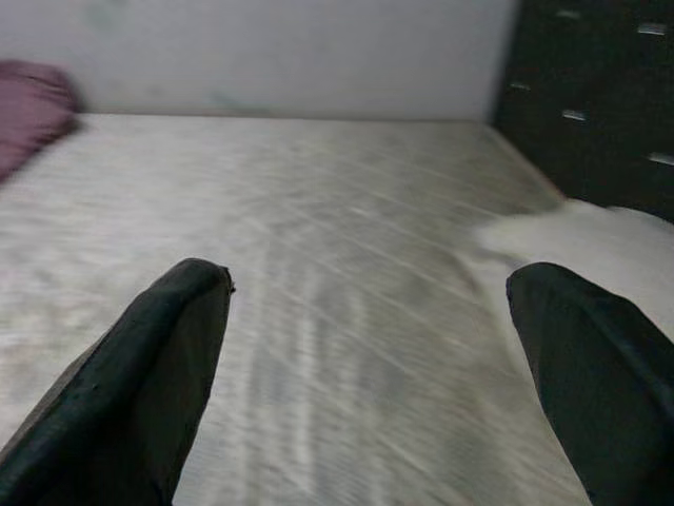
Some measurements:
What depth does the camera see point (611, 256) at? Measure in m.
approx. 0.507 meters
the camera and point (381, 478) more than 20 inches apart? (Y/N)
N
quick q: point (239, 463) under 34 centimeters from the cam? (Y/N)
N
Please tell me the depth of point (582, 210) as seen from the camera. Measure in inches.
approx. 24.8 inches
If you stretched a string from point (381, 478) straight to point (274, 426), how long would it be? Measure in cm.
approx. 12.9 centimeters
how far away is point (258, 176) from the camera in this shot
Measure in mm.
approx. 988 millimeters
